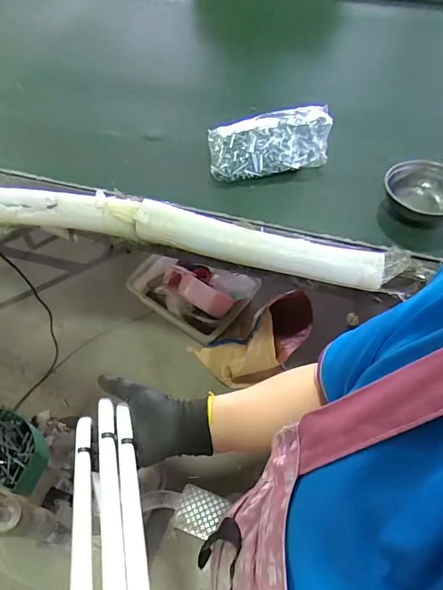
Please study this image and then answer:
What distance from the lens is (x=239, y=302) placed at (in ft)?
5.686

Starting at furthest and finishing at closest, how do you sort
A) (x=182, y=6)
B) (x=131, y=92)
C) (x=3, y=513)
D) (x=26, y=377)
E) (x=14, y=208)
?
(x=26, y=377) → (x=182, y=6) → (x=131, y=92) → (x=14, y=208) → (x=3, y=513)

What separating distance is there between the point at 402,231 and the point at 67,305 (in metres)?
1.435

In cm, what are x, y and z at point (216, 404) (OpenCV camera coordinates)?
(-0.6, 12.2, 43.7)

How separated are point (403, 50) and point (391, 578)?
152.9 centimetres

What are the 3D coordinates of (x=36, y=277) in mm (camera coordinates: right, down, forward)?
(-962, -89, 2076)

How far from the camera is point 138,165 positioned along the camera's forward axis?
3.537 feet

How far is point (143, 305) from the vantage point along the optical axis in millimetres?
1862

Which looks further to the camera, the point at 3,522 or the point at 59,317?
the point at 59,317

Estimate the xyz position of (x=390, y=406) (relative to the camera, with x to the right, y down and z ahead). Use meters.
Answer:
(0.092, 0.062, 0.222)

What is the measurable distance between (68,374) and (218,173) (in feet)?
3.655

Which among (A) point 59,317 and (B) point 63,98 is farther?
(A) point 59,317

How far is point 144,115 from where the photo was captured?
1.194 metres

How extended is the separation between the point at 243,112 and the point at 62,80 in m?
0.484

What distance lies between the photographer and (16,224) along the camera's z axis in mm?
911

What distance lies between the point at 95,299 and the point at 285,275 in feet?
3.983

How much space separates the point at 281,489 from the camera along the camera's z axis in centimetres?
24.8

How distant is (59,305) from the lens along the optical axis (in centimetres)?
178.8

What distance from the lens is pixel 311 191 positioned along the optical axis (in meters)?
0.981

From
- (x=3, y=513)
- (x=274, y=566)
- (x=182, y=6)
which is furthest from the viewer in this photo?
(x=182, y=6)

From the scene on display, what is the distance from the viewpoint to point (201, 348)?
5.549 ft

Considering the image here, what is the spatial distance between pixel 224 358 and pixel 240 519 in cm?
114.2

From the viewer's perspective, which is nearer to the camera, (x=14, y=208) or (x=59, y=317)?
(x=14, y=208)
